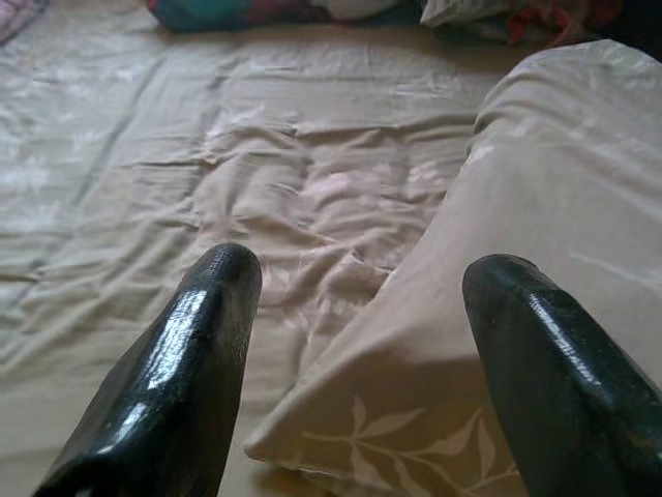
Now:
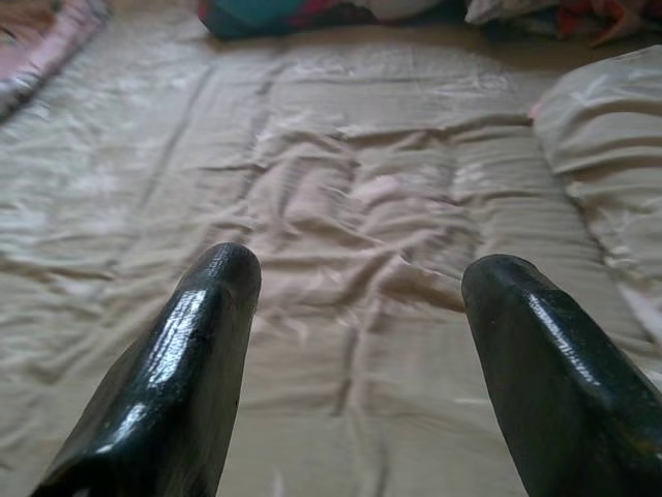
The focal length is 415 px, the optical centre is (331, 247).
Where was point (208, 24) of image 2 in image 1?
[158, 16]
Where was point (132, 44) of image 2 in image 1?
[74, 32]
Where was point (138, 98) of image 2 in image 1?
[78, 89]
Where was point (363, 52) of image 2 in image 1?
[319, 50]
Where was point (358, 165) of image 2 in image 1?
[311, 162]
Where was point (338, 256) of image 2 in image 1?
[288, 255]
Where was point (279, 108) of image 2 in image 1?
[231, 103]
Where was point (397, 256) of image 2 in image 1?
[349, 254]
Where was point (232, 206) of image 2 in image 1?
[177, 203]
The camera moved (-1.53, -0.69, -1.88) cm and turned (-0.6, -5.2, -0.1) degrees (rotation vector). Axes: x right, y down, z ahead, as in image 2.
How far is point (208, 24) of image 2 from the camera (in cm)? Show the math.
Same point in image 1: (158, 16)
Lens distortion: small
Corrected for the turn = (158, 16) rotated by (0.6, 5.2, 0.1) degrees = (200, 18)
Shift in x = 200 - 208 = -8 px, too small to triangulate
Depth by eye: about 95.2 cm
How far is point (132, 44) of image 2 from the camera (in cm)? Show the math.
Same point in image 1: (74, 32)
Lens distortion: small
Corrected for the turn = (74, 32) rotated by (0.6, 5.2, 0.1) degrees = (123, 37)
Shift in x = 123 - 132 = -9 px, too small to triangulate
Depth by eye: about 99.0 cm
